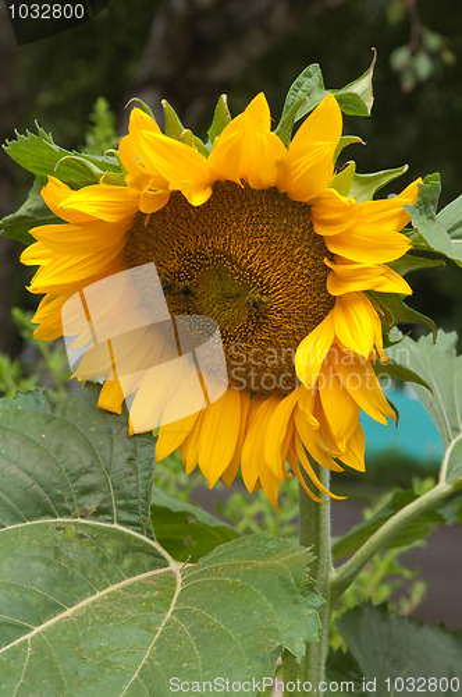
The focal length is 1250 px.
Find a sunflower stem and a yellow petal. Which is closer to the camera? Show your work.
Sunflower stem: at (319, 573), depth ≈ 80.4 cm
Yellow petal: at (315, 151), depth ≈ 71.2 cm
Compare the depths: 71.2 < 80.4
Closer: yellow petal
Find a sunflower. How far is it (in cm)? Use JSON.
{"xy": [242, 280], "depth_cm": 79.2}
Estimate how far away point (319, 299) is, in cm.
77.4
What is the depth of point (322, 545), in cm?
80.0
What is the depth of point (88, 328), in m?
0.797
